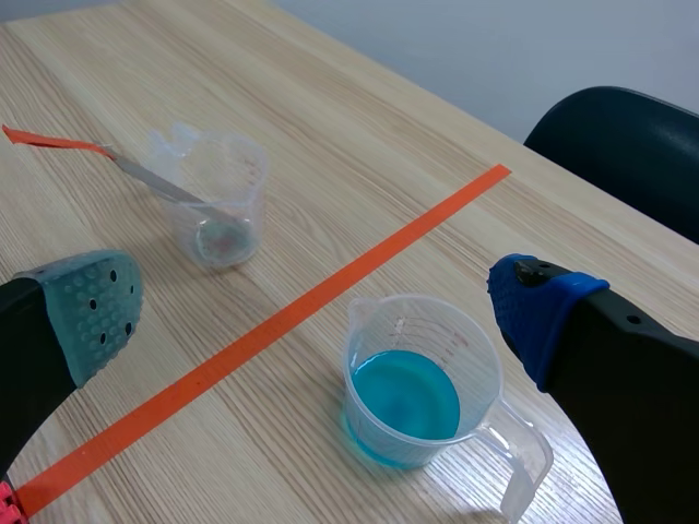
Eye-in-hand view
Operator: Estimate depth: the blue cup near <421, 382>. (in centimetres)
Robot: That's 30.4 centimetres.
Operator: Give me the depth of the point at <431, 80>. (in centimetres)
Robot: I'd say 101.7 centimetres.
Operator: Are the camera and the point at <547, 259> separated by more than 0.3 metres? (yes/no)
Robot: Yes.
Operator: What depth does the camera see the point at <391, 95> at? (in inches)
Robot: The point at <391, 95> sits about 23.8 inches away.
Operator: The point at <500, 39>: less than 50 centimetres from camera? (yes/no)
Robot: No.
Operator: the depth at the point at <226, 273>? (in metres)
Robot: About 0.374 metres.
